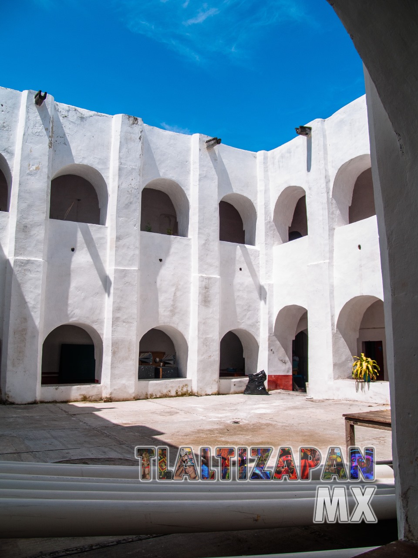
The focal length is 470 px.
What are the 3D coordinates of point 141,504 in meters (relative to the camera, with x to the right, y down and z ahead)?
(-0.35, 1.18, 2.46)

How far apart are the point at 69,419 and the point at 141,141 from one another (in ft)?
28.0

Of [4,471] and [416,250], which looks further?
[4,471]

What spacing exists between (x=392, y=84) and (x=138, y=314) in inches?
476

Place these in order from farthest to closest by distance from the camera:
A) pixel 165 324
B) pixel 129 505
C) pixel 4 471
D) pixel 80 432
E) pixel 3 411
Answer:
pixel 165 324 → pixel 3 411 → pixel 80 432 → pixel 4 471 → pixel 129 505

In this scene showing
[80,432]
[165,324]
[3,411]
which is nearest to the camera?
[80,432]

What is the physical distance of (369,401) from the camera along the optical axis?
12500 mm

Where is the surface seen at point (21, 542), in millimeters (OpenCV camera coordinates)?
(-1403, 1962, 3504)

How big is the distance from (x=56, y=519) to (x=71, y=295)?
11416 millimetres

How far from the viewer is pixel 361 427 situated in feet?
29.6

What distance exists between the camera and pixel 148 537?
356cm

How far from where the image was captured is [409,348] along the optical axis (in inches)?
98.0

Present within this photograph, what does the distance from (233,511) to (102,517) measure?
72 centimetres

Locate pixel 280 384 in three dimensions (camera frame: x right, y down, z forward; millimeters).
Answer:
(2410, 3560, 15883)

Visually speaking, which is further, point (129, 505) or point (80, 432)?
point (80, 432)

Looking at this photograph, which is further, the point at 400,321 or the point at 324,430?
the point at 324,430

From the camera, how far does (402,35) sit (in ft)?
7.70

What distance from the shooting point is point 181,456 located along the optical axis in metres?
5.67

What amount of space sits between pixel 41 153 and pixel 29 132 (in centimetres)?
62

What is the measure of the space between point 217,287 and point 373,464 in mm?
10799

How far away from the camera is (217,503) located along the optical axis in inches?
102

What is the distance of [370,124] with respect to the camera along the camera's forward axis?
3045 mm

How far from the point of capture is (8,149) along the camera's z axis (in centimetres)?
1282
